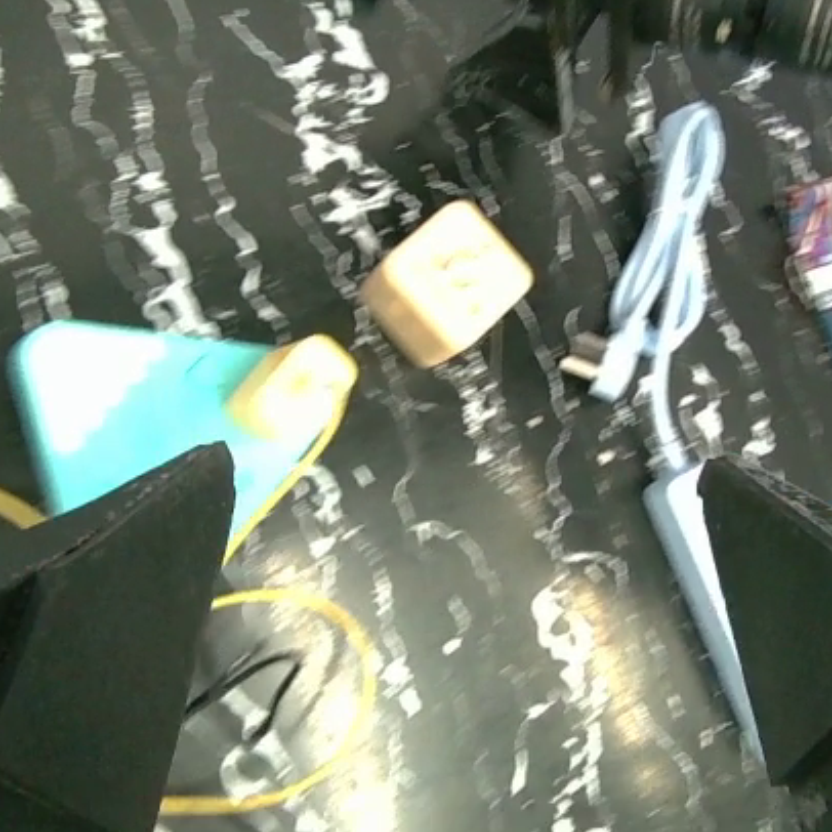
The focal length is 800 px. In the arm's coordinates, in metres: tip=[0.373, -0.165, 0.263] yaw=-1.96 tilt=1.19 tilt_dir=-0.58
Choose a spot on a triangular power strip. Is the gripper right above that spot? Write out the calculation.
Triangular power strip: pixel (117, 402)
Where the gripper would land: (245, 537)
Gap right in the picture ≈ -0.062 m
Gap up in the picture ≈ 0.048 m
Picture right, in the arm's axes = (cos(yaw), sin(yaw)) = (cos(-1.96), sin(-1.96)) = (-0.379, -0.925)
Picture up, in the arm's axes = (-sin(yaw), cos(yaw)) = (0.925, -0.379)
Move = gap right * picture right + gap up * picture up = -0.062 * (-0.379, -0.925) + 0.048 * (0.925, -0.379) = (0.068, 0.039) m
Goal = tip + move = (0.373, -0.165) + (0.068, 0.039) = (0.441, -0.126) m
Length of the move = sqrt(0.068^2 + 0.039^2) = 0.078 m
Lined up (within 0.02 m)? 0.078 >= 0.02, so no
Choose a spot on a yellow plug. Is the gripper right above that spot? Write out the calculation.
Yellow plug: pixel (304, 378)
Where the gripper would land: (245, 537)
Gap right in the picture ≈ 0.004 m
Gap up in the picture ≈ 0.057 m
Picture right, in the arm's axes = (cos(yaw), sin(yaw)) = (cos(-1.96), sin(-1.96)) = (-0.379, -0.925)
Picture up, in the arm's axes = (-sin(yaw), cos(yaw)) = (0.925, -0.379)
Move = gap right * picture right + gap up * picture up = 0.004 * (-0.379, -0.925) + 0.057 * (0.925, -0.379) = (0.051, -0.025) m
Goal = tip + move = (0.373, -0.165) + (0.051, -0.025) = (0.424, -0.190) m
Length of the move = sqrt(0.051^2 + (-0.025)^2) = 0.057 m
Lined up (within 0.02 m)? 0.057 >= 0.02, so no
